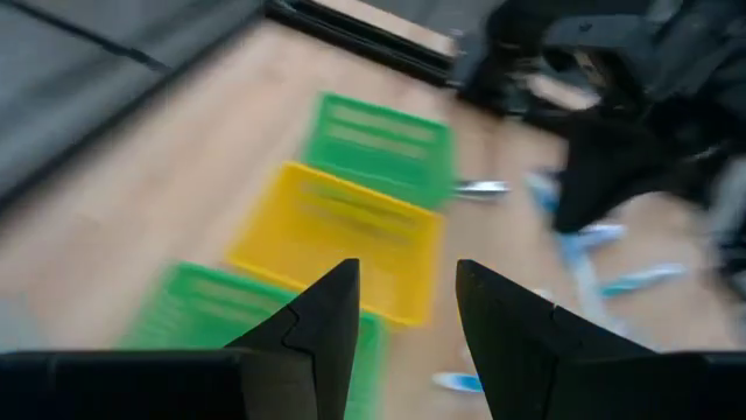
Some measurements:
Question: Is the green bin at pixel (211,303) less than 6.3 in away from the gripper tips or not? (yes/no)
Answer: no

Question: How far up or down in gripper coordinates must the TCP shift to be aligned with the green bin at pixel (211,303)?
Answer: 3.9 in down

